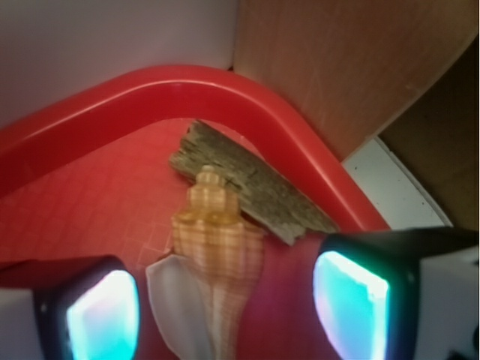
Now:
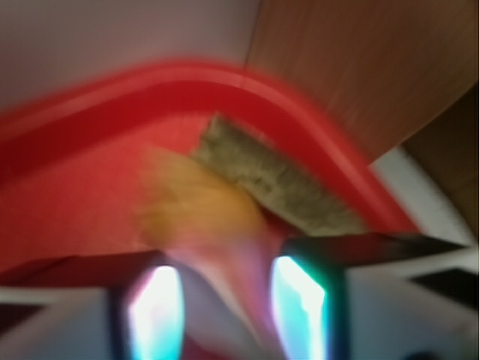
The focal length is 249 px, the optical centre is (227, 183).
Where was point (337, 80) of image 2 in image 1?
[305, 84]
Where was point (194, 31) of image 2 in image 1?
[175, 42]
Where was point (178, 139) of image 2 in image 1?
[165, 142]
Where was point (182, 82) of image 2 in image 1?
[166, 91]
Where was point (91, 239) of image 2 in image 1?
[89, 234]
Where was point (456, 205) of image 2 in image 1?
[439, 200]
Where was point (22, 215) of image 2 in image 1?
[31, 214]
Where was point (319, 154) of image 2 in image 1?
[290, 154]
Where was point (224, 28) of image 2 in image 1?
[204, 36]
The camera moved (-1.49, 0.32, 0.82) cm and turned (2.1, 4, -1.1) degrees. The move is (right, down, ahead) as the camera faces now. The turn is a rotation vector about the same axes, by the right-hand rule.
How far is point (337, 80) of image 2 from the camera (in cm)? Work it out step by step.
In image 1: (305, 84)
Lens distortion: small
Corrected for the turn = (305, 84) rotated by (-2.1, -4, 1.1) degrees = (287, 97)
Shift in x = 287 - 337 = -50 px
Pixels from centre = 287 - 227 = 60 px
Depth = (focal length · move right - pixels from centre · move ahead) / shift = (249 · (-1.49) - 60 · 0.82) / (-50) = (-371.01 - 49.2) / (-50) = -420.21 / (-50) = 8.4 cm
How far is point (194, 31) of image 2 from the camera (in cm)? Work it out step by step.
In image 1: (175, 42)
Lens distortion: too large to triangulate
Depth ≈ 9.4 cm
